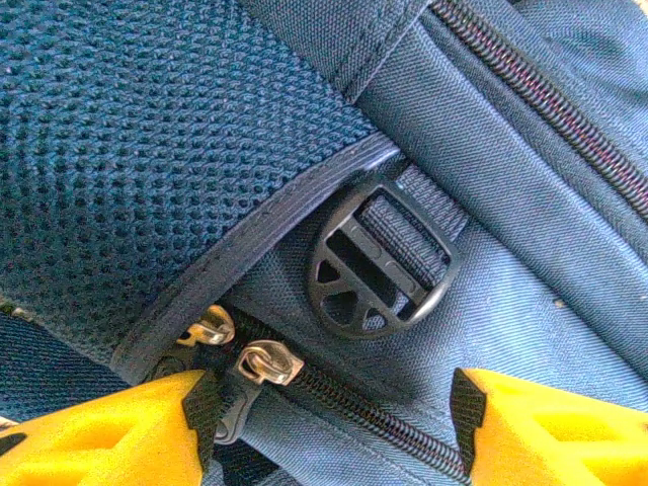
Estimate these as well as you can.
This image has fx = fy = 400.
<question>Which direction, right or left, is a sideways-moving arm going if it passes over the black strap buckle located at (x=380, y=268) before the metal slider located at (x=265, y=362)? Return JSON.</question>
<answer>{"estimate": "left"}</answer>
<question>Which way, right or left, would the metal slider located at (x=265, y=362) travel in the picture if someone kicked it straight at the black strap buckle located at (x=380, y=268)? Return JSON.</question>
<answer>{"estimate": "right"}</answer>
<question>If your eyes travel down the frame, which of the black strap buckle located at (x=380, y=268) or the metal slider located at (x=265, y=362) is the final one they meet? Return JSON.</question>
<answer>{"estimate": "the metal slider"}</answer>
